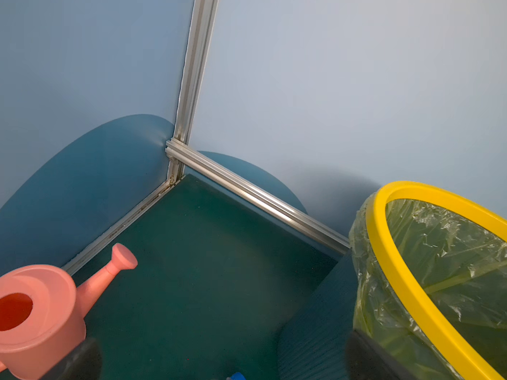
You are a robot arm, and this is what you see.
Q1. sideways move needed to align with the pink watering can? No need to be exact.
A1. 19 cm left, more or less.

